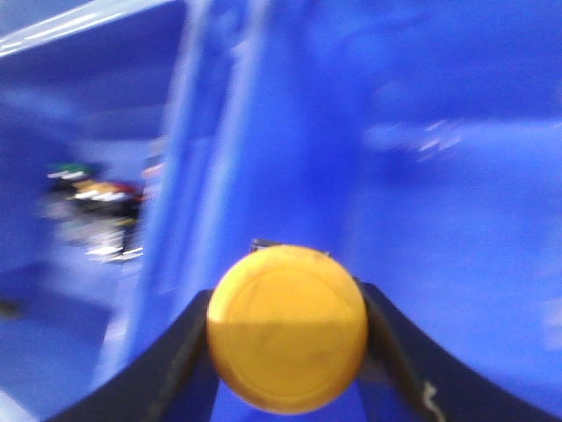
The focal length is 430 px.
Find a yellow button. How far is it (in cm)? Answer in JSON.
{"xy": [287, 314], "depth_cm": 9.7}
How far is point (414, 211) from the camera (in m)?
0.35
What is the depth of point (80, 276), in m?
0.56
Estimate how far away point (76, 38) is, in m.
0.41
